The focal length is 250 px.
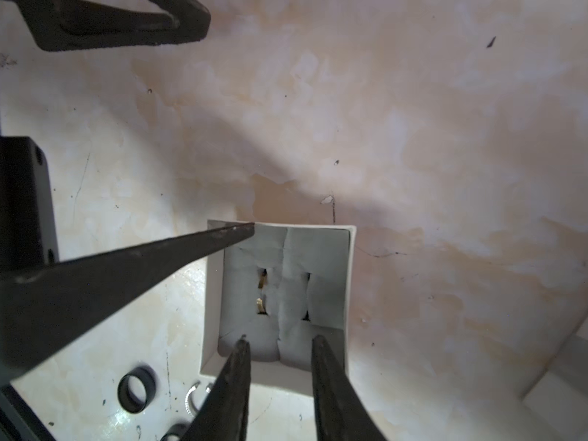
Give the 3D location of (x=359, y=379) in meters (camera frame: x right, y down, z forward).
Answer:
(0.036, 0.081, 0.141)

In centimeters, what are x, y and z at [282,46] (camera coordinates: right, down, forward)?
(-0.8, -10.4, 15.4)

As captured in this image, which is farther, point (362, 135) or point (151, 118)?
point (151, 118)

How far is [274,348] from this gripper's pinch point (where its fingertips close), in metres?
0.038

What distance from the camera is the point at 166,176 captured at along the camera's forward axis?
0.538 ft

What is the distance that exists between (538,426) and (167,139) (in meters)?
0.252

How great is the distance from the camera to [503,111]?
13.4 cm

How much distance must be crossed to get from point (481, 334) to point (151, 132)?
0.228m

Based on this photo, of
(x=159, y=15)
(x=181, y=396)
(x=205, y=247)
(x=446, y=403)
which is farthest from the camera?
(x=181, y=396)

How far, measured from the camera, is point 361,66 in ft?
0.480

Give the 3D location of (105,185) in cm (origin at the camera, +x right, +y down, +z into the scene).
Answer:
(-13.7, -2.4, 17.1)

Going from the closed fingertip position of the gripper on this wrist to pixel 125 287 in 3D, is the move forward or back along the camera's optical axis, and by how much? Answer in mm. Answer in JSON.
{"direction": "back", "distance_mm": 30}

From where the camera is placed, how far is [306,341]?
128 mm

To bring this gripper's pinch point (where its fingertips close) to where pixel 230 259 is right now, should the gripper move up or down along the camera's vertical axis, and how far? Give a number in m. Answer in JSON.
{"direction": "up", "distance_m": 0.028}

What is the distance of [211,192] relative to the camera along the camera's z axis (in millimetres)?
158

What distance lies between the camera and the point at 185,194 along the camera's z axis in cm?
16.1

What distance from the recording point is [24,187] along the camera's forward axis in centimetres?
8.6

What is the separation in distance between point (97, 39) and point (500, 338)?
241 mm

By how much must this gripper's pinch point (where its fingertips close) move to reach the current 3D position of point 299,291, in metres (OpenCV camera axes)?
(0.007, -0.013, 0.033)

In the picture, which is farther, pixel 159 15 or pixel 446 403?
pixel 446 403

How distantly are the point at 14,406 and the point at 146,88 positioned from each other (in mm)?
240

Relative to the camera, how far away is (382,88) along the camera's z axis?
0.144 m

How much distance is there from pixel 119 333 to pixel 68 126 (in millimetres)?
150

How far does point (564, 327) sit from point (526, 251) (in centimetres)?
3.6

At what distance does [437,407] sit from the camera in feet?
0.443

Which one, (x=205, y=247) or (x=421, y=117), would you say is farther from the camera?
(x=421, y=117)

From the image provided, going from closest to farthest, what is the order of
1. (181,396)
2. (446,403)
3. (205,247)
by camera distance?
(205,247), (446,403), (181,396)
